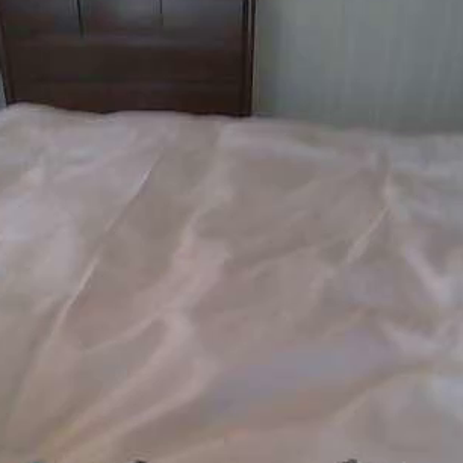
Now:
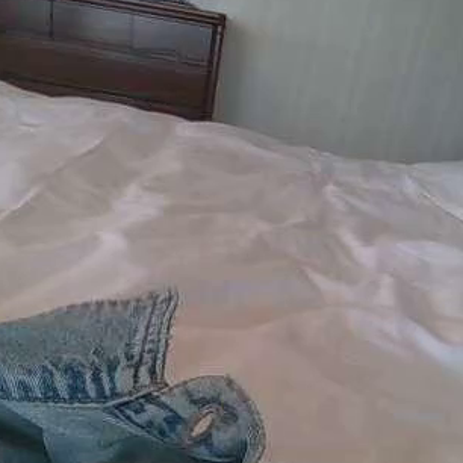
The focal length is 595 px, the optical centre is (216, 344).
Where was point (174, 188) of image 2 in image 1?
[229, 224]
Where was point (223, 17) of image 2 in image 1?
out of view
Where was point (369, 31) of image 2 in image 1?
out of view
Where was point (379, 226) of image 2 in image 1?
[447, 237]
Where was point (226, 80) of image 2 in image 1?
[262, 48]
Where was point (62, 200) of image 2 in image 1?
[122, 268]
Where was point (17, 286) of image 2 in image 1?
[93, 395]
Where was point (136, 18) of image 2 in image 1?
out of view
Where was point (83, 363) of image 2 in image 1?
out of view
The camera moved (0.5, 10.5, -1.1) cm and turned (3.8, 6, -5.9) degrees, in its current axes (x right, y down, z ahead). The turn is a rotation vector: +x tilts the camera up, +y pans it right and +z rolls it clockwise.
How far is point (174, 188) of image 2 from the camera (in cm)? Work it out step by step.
Same point in image 1: (229, 224)
Lens distortion: small
Corrected for the turn = (229, 224) rotated by (-3.8, -6, 5.9) degrees = (177, 263)
Parallax in y = 263 - 188 = 75 px
Pixels from centre = 263 - 344 = -81 px
Depth = (focal length * move down - pixels from centre * move ahead) / parallax = (595 * 10.5 - (-81) * (-1.1)) / 75 = (6247.5 - 89.1) / 75 = 6158.4 / 75 = 82.1 cm
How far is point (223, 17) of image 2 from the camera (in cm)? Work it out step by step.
Same point in image 1: out of view, so can't triangulate
Estimated depth: about 258.0 cm
